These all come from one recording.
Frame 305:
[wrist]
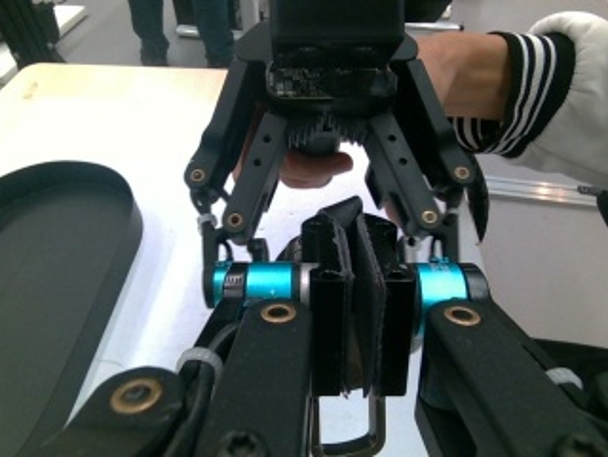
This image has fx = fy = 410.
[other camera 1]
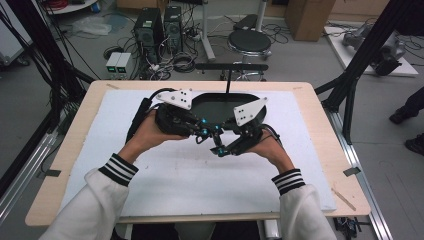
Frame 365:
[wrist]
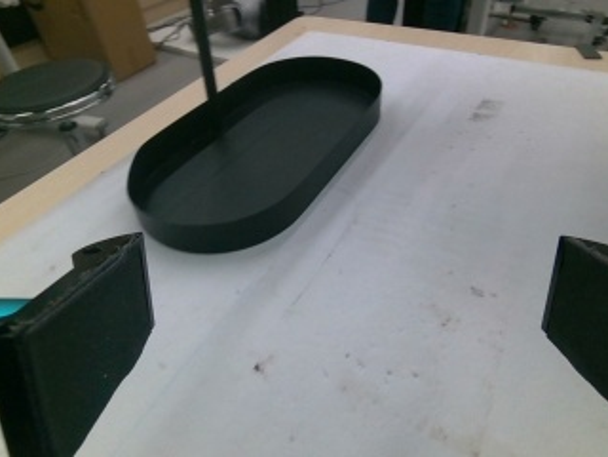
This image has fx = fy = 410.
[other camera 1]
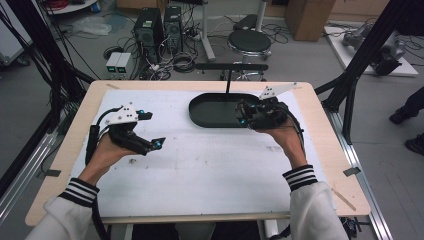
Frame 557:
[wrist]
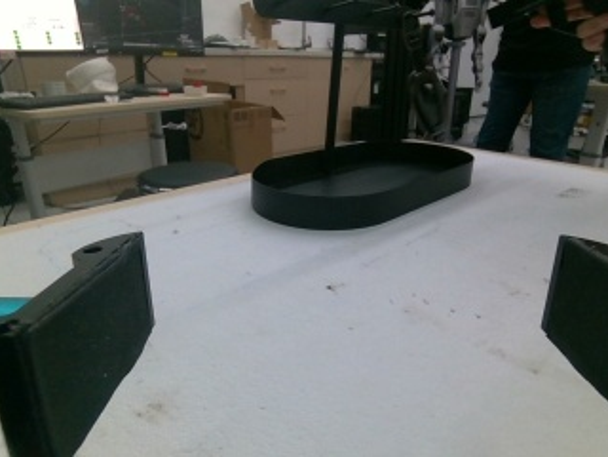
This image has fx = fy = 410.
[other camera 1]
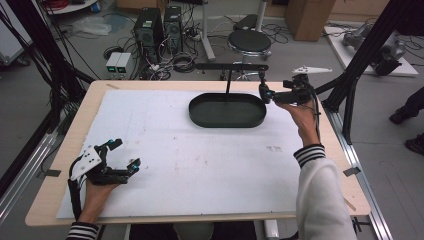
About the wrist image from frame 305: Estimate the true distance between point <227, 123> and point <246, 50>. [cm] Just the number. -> 3.4
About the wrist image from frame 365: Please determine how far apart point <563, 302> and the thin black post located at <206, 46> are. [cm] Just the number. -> 35.5
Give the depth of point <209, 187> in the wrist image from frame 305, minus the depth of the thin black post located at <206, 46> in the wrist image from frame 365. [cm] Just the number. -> -20.9
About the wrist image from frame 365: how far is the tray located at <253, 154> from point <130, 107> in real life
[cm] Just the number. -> 175.2
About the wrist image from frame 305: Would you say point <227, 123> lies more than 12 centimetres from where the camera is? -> Yes
